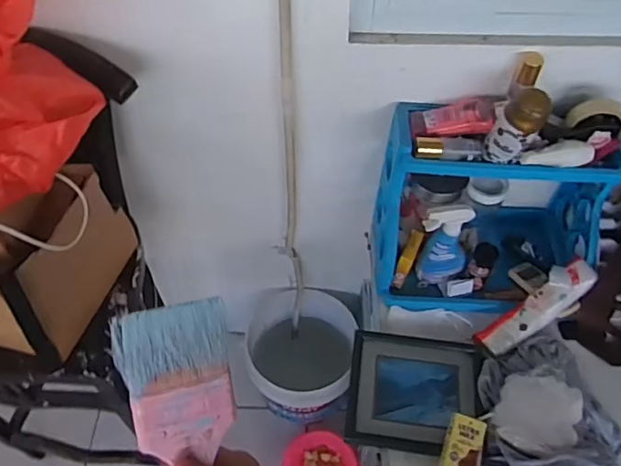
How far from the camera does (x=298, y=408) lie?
4.704 feet

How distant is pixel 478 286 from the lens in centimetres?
107.3

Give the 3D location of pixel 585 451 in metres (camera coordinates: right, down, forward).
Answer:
(0.416, 0.330, 0.798)

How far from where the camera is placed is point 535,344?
1003 millimetres

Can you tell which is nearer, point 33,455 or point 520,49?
point 520,49

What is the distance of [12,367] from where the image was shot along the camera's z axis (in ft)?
2.943

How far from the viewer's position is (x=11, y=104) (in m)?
0.681

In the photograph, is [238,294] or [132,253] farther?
[238,294]

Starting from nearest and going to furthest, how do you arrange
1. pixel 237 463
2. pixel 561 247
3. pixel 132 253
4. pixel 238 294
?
pixel 237 463 < pixel 132 253 < pixel 561 247 < pixel 238 294

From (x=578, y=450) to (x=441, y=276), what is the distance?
15.47 inches

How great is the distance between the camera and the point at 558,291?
100.3cm

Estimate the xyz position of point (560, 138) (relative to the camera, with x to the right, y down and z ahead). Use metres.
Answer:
(0.425, -0.161, 0.906)

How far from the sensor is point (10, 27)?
650mm

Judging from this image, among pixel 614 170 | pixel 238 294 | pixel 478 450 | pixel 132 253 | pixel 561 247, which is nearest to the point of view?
pixel 478 450

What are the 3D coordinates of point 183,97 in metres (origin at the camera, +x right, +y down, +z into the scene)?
(-0.246, -0.261, 1.028)

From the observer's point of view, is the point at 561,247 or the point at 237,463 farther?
the point at 561,247

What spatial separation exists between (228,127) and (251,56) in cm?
18.4

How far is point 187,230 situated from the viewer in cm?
130.7

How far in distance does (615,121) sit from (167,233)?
38.46 inches

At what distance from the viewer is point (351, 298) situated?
146.8 cm

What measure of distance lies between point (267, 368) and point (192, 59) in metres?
0.929

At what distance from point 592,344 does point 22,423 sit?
1375 millimetres

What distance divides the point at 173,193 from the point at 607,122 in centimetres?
88.5
